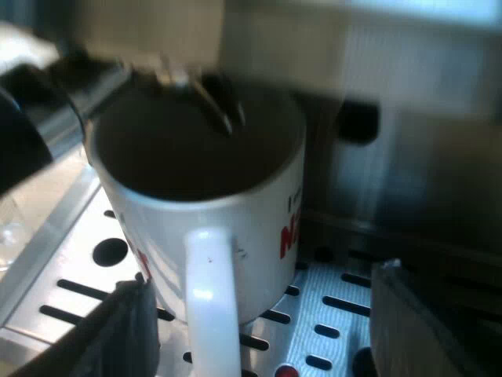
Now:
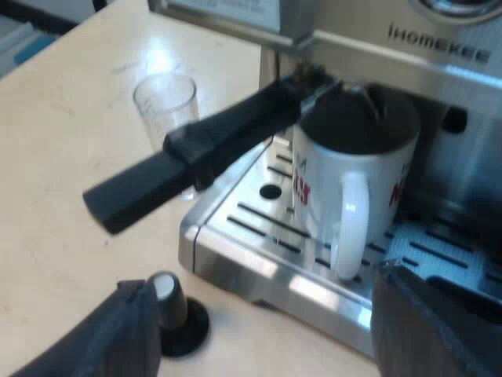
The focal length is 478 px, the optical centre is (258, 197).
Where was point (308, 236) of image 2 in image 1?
[171, 317]
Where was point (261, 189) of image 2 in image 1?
[95, 251]
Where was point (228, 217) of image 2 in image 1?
[42, 308]
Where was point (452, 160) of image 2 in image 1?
[363, 170]
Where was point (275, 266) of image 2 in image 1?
out of view
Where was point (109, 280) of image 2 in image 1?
out of view
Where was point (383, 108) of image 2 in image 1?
[239, 110]
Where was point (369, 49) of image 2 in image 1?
out of view
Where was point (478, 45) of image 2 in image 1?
out of view
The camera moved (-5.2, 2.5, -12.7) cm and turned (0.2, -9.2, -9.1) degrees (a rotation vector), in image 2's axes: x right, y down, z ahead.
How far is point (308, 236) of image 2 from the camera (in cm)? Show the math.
Same point in image 1: (171, 317)
Lens distortion: small
With the camera's turn undone = (171, 317) rotated by (-0.2, 9.2, 9.1) degrees = (231, 307)
Shift in x = 231 - 308 = -77 px
Pixels from centre = 231 - 258 = -27 px
Depth = (focal length * move right - pixels from centre * move ahead) / shift = (478 * (-5.2) - (-27) * (-12.7)) / (-77) = (-2485.6 - 342.9) / (-77) = -2828.5 / (-77) = 36.7 cm
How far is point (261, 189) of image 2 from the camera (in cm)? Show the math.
Same point in image 1: (95, 251)
Lens distortion: small
With the camera's turn undone = (95, 251) rotated by (-0.2, 9.2, 9.1) degrees = (170, 231)
Shift in x = 170 - 261 = -91 px
Pixels from centre = 170 - 258 = -88 px
Depth = (focal length * move right - pixels from centre * move ahead) / shift = (478 * (-5.2) - (-88) * (-12.7)) / (-91) = (-2485.6 - 1117.6) / (-91) = -3603.2 / (-91) = 39.6 cm
